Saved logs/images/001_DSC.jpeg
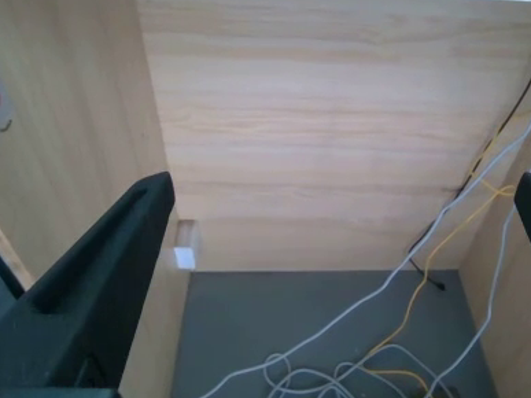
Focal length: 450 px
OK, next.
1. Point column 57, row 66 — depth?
about 18.4 inches
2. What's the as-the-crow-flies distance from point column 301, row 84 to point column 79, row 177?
about 17.5 inches
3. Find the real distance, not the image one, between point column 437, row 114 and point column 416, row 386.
about 24.2 inches
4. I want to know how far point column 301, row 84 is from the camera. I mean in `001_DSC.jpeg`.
about 32.5 inches
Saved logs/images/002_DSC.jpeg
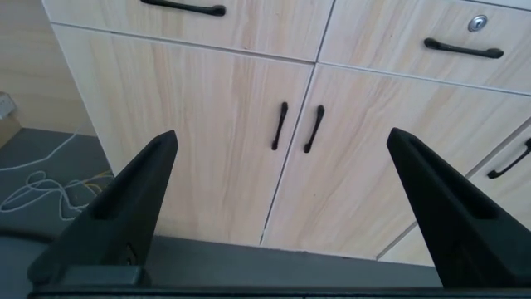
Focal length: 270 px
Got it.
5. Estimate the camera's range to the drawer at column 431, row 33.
about 17.5 inches
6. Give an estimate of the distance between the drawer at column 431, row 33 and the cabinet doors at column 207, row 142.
about 18.7 inches
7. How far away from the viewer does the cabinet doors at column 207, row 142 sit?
about 24.8 inches
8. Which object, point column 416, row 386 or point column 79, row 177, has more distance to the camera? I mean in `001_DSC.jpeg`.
point column 416, row 386
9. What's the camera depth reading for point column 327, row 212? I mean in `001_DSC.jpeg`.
about 41.9 inches
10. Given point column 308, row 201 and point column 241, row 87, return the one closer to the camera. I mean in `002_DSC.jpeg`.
point column 241, row 87
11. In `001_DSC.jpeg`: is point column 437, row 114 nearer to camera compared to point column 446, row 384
yes
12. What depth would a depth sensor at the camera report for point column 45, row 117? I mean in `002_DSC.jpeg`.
about 50.1 inches
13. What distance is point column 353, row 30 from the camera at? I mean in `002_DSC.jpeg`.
about 17.2 inches
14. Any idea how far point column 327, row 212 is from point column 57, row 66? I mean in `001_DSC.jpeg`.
about 27.8 inches
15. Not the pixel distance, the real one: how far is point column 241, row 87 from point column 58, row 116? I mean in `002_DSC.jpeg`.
about 46.6 inches
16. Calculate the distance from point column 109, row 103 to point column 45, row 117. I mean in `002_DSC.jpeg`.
about 39.5 inches
